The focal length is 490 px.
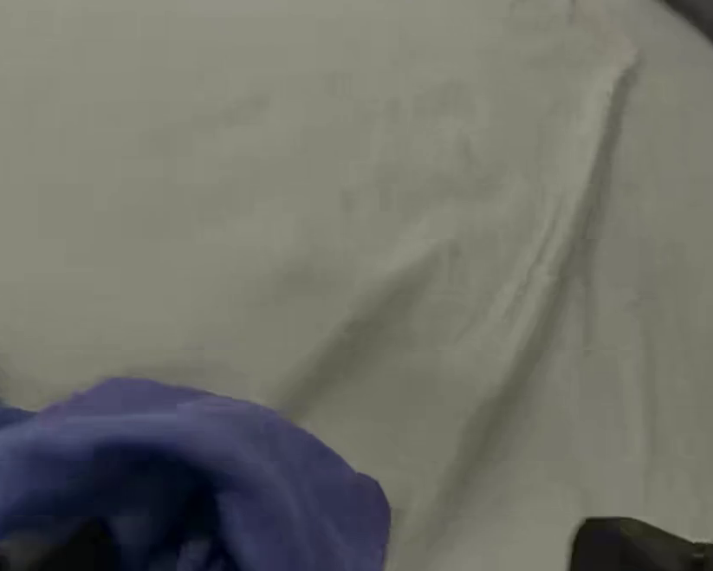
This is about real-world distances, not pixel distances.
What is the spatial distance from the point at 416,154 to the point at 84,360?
22.3cm

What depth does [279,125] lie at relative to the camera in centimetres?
30.3

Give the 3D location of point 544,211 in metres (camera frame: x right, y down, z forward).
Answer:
(0.115, -0.045, 0.286)

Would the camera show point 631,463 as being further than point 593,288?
No

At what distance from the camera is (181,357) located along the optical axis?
19.2 centimetres

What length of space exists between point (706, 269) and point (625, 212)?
0.233ft

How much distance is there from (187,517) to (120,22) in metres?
0.439

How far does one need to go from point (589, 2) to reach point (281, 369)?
2.620 feet

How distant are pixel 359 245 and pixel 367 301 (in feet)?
0.112

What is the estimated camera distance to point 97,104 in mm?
299

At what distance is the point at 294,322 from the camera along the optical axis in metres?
0.210

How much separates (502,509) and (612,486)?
5.5cm

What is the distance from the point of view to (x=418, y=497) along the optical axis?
171mm

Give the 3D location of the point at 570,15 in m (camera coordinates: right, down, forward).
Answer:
(0.301, -0.378, 0.584)

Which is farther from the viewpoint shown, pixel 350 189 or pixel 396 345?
pixel 350 189

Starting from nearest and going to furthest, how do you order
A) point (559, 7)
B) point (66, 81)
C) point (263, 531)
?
point (263, 531) < point (66, 81) < point (559, 7)

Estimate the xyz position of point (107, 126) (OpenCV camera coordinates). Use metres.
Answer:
(-0.161, -0.104, 0.284)

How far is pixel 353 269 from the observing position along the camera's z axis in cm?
23.4

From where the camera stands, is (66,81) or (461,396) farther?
(66,81)

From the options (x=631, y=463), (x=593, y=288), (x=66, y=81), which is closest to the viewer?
(x=631, y=463)

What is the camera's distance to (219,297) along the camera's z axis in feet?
0.698

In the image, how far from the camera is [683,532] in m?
0.171

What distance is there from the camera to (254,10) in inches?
16.72
